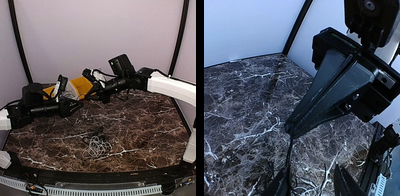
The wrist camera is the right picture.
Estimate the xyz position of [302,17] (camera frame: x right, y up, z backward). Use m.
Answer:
(0.001, 0.493, -0.758)

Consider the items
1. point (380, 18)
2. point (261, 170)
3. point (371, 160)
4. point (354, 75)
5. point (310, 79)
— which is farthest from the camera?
point (310, 79)

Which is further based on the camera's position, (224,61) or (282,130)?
(224,61)

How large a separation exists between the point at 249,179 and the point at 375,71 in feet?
1.11

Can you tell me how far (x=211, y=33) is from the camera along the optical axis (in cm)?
43.2

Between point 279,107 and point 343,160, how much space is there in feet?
0.96

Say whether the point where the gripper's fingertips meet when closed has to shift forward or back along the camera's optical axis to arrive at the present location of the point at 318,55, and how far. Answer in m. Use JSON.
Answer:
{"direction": "forward", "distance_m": 0.052}

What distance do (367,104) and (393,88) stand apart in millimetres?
34

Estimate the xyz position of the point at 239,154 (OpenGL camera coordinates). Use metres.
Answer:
(-0.163, -0.143, -0.317)

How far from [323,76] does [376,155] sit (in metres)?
0.55

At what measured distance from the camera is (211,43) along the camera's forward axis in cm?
45.9

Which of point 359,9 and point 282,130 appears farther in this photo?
point 282,130

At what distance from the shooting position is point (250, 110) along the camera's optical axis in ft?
1.43

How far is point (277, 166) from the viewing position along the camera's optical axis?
33.8cm

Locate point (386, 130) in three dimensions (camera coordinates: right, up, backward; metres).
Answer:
(0.340, -0.133, -0.483)

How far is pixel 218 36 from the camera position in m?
0.47

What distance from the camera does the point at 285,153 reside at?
0.38 m

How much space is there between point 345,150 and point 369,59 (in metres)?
0.43

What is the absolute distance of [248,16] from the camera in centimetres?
51.4

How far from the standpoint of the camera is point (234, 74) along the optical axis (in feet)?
1.73

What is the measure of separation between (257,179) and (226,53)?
540 mm

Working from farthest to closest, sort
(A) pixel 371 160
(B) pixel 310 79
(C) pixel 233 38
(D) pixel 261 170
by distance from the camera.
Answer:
(B) pixel 310 79 > (C) pixel 233 38 > (A) pixel 371 160 > (D) pixel 261 170

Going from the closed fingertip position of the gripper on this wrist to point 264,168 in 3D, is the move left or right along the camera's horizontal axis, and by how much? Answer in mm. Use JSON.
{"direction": "left", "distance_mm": 106}

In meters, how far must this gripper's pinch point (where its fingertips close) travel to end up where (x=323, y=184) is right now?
0.32

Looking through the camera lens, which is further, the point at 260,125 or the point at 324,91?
the point at 260,125

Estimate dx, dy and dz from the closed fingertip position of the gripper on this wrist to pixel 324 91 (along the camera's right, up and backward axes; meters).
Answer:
(0.010, 0.060, -0.015)

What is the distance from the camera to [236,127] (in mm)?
372
